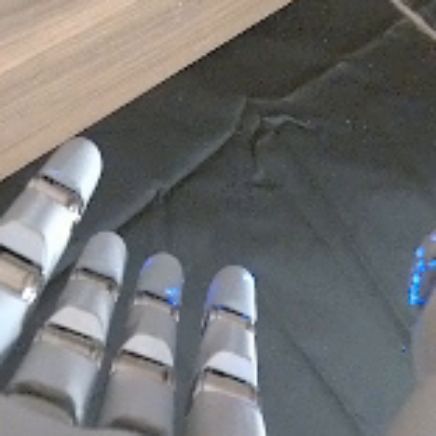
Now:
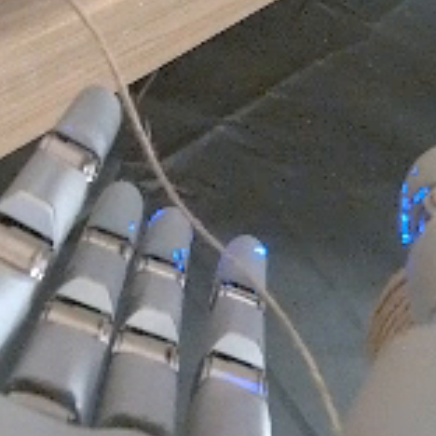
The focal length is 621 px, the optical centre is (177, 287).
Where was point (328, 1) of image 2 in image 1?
out of view
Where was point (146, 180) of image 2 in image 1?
[269, 117]
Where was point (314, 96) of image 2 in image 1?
[435, 33]
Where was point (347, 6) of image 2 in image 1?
out of view
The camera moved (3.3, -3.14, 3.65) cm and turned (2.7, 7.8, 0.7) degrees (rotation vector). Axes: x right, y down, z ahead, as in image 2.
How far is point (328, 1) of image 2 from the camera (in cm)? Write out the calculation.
Same point in image 1: out of view, so can't triangulate
Depth by eye: about 74.1 cm
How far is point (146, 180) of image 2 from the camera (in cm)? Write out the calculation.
Same point in image 1: (269, 117)
Lens distortion: small, but non-square pixels can throw off triangulation
Depth by eye: about 56.2 cm
